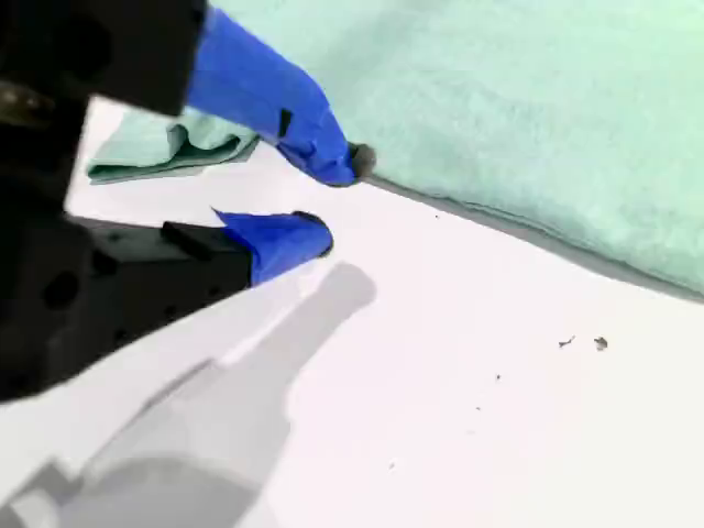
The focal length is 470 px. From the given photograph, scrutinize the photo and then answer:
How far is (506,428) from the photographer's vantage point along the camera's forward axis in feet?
0.323

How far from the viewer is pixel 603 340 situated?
106 millimetres

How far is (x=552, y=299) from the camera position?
0.115m

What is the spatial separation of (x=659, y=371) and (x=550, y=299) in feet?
0.088

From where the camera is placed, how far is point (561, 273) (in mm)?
120

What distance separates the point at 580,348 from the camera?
0.346ft

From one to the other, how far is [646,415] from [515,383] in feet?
0.080

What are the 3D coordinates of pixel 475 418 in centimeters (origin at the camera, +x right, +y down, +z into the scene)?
(2.1, 3.9, 10.2)

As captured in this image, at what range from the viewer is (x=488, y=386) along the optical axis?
10.5 cm

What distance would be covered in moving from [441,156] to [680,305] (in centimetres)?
7.6

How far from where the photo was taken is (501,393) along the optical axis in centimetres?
10.4

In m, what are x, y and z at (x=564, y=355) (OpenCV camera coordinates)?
(0.041, 0.025, 0.105)

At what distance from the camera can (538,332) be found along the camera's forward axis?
0.364 feet

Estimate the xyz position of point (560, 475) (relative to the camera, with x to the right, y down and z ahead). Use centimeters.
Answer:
(3.4, 4.5, 9.0)

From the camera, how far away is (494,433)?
0.098 metres
